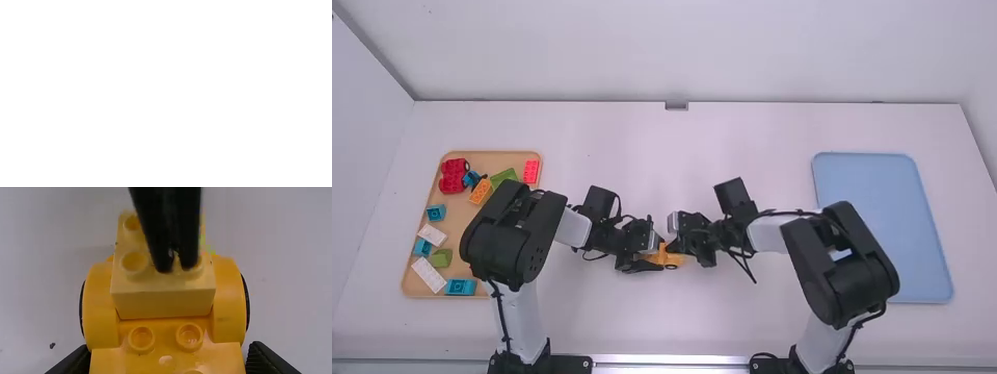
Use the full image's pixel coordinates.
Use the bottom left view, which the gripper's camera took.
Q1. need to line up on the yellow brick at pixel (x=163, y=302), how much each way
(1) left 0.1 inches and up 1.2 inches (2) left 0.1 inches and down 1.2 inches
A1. (1)

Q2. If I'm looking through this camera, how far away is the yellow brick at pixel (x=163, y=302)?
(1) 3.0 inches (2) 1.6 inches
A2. (1)

